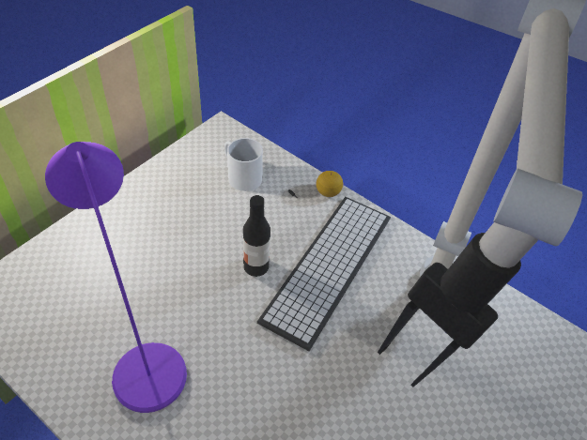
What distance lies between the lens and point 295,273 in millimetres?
1314

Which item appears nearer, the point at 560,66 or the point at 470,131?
the point at 560,66

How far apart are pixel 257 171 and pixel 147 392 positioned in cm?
61.0

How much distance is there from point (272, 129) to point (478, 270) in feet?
7.055

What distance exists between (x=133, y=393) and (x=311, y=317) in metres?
0.395

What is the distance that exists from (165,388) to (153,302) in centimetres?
21.6

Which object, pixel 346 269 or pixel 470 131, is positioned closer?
pixel 346 269

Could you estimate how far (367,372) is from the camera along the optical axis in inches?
46.59

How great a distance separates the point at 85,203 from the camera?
1028mm

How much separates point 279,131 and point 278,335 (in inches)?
62.81

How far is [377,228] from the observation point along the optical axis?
1415mm

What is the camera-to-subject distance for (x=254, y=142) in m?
1.470

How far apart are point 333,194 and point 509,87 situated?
67.4 cm

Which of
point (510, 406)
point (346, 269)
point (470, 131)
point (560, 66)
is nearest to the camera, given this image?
point (560, 66)

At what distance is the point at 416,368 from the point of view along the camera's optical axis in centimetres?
119.7

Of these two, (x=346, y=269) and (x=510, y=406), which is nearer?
(x=510, y=406)

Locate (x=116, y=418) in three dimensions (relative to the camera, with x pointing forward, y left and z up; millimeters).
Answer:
(1092, 339, -382)

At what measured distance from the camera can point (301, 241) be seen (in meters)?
1.396

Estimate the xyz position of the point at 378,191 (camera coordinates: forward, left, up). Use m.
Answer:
(2.464, -0.365, 0.122)

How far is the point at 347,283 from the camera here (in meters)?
1.307

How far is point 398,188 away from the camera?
2.486 metres

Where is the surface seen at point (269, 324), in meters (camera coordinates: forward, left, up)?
(1.228, 0.053, -0.225)

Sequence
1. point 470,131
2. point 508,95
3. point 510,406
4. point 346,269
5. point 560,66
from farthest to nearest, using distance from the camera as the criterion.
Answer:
point 470,131 → point 346,269 → point 510,406 → point 508,95 → point 560,66
